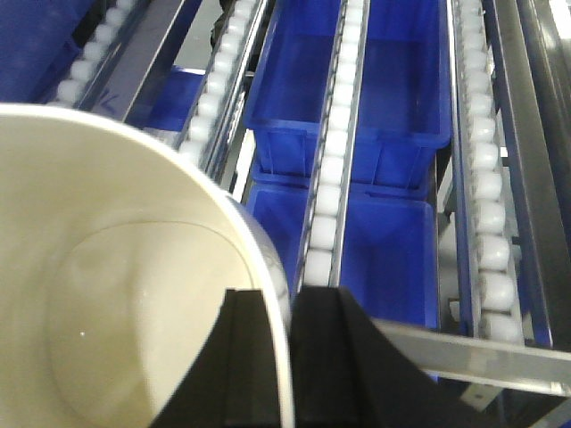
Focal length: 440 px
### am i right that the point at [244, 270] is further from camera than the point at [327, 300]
yes

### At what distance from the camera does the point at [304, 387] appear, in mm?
84 mm

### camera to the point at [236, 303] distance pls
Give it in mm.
106 mm

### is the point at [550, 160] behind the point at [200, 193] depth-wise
yes

